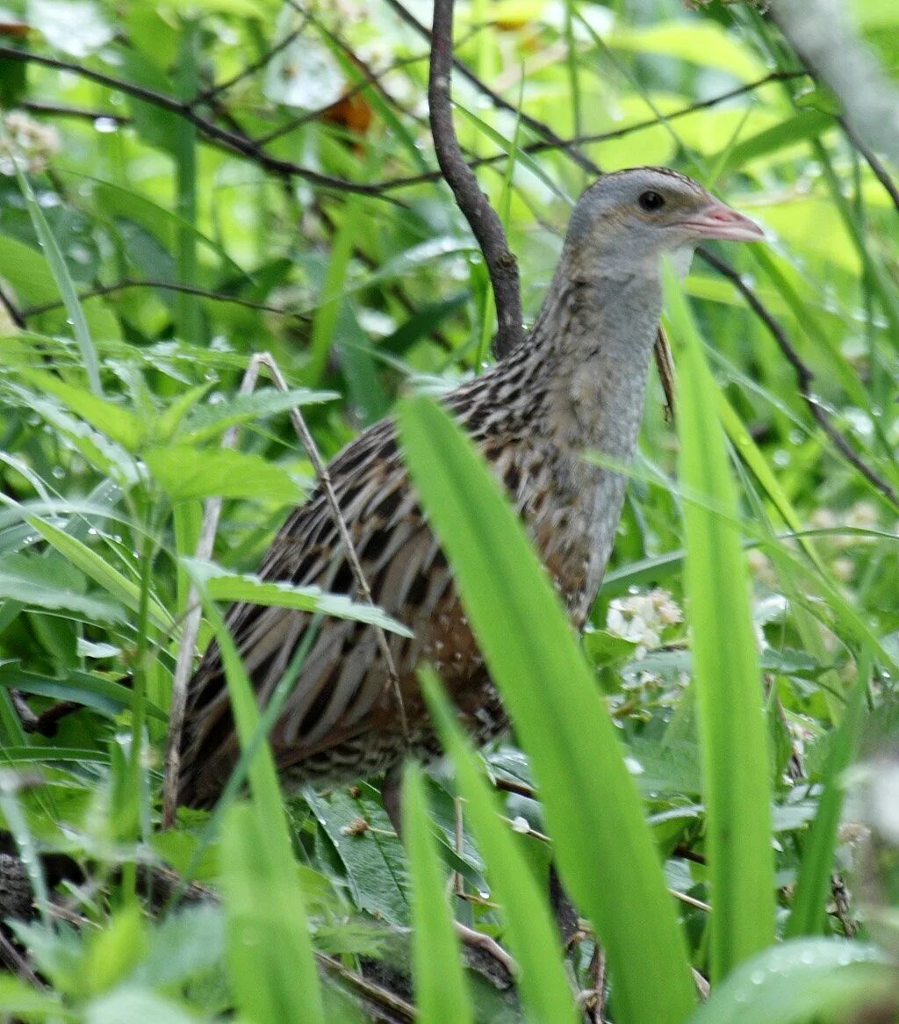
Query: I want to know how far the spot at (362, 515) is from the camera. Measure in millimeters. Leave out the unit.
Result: 694
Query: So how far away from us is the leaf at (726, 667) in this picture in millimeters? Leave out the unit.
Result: 528
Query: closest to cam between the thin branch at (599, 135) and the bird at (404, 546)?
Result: bird
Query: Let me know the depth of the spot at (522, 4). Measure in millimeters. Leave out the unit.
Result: 949
